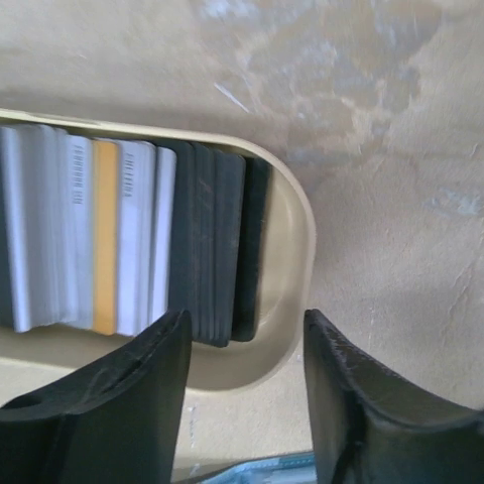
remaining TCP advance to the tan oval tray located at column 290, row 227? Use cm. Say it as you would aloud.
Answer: six centimetres
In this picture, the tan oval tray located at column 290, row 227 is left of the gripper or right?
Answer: right
